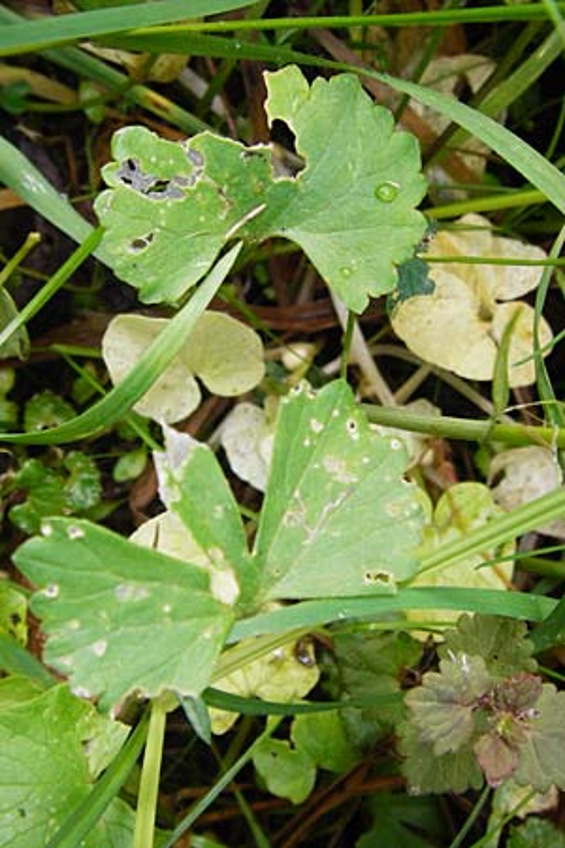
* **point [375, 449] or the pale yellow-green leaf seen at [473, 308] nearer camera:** Point [375, 449].
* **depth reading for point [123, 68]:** 10.0 in.
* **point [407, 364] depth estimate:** 10.1 in.
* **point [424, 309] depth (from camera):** 9.5 in.
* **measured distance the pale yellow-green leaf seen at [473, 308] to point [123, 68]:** 2.4 in.
